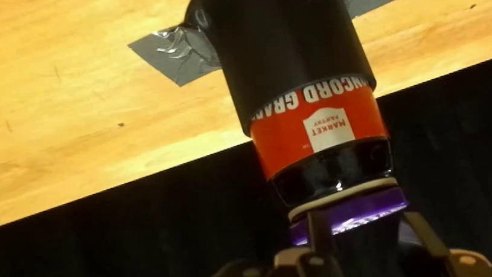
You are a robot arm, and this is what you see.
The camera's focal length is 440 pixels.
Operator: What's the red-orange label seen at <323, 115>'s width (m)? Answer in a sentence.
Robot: The red-orange label seen at <323, 115> is approximately 0.031 m in width.
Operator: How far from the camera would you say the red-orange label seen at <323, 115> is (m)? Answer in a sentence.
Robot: From the lens, the red-orange label seen at <323, 115> is about 0.207 m away.
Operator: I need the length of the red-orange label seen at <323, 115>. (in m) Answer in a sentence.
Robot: The longest visible dimension of the red-orange label seen at <323, 115> is 0.064 m.
